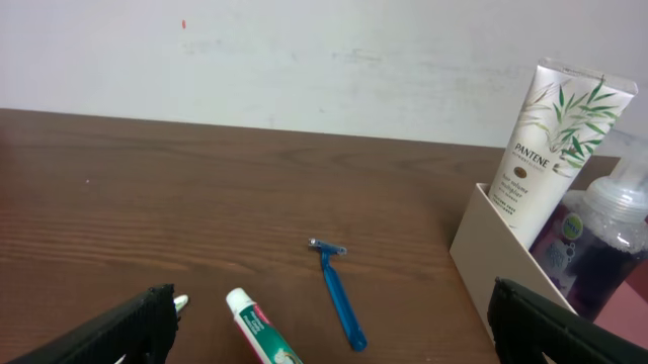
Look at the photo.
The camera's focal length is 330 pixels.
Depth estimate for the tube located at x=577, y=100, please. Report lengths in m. Its depth is about 0.233 meters.
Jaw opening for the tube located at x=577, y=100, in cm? 5.7 centimeters wide.
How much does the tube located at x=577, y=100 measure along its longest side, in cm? That's around 12.5 centimeters.
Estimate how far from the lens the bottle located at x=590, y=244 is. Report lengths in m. Around 0.257 meters.
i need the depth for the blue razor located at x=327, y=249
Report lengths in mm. I'd estimate 352 millimeters.
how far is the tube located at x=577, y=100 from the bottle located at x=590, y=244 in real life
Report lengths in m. Approximately 0.114 meters.
